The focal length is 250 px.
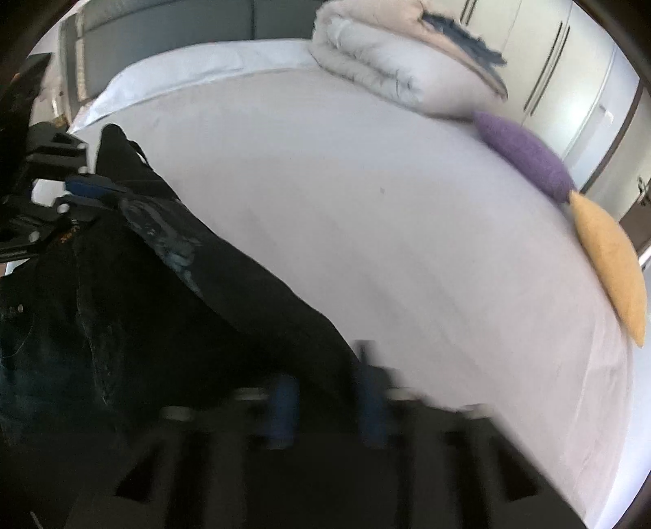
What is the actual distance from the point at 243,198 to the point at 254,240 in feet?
0.215

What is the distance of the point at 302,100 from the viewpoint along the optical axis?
473 mm

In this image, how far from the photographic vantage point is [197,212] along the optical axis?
236 mm

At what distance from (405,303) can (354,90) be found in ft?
2.390

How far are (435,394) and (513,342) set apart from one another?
0.375 feet

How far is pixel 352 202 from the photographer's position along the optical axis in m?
0.271

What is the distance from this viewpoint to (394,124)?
457mm

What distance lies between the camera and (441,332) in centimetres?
19.9

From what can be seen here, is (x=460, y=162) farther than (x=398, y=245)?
Yes

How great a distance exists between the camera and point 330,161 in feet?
1.037

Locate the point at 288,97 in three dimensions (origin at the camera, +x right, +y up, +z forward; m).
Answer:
(-0.094, 0.445, 0.476)

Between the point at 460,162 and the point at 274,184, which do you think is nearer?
the point at 274,184

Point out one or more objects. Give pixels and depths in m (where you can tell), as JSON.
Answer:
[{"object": "pants", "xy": [143, 293]}, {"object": "bed sheet", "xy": [387, 204], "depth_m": 0.279}]

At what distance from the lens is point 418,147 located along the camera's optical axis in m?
0.402

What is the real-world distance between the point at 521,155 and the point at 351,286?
71.4cm

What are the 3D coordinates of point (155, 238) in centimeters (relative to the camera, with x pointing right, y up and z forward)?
(-10.7, 2.8, 12.8)

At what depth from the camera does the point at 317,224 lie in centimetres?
24.6
